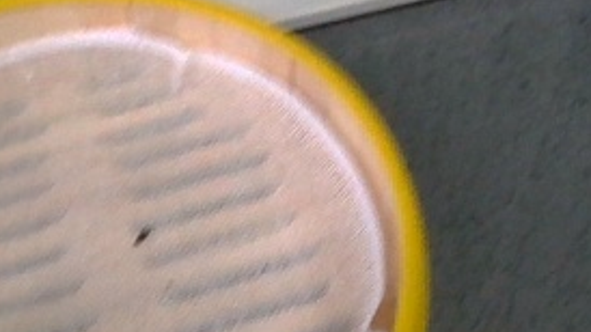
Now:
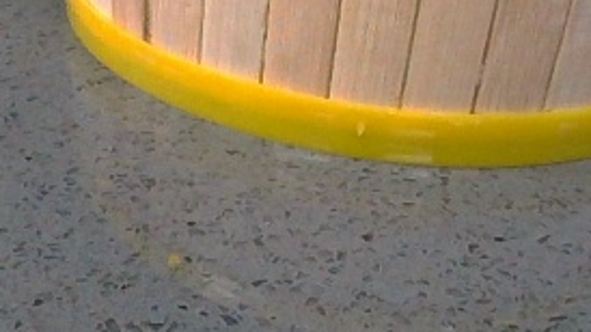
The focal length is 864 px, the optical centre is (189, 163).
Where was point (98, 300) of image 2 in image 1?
out of view
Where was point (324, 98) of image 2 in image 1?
out of view
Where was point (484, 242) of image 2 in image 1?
out of view
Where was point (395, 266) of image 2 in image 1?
out of view
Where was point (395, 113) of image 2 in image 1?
out of view
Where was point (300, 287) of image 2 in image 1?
out of view
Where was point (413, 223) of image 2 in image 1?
out of view
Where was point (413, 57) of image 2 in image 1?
out of view
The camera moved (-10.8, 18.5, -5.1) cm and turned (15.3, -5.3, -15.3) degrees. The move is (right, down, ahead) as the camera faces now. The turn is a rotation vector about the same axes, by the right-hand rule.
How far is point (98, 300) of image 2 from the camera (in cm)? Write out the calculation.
In image 1: out of view, so can't triangulate
Depth by eye ≈ 17.3 cm
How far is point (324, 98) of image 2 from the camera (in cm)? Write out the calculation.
In image 1: out of view, so can't triangulate
Depth by eye ≈ 21.6 cm
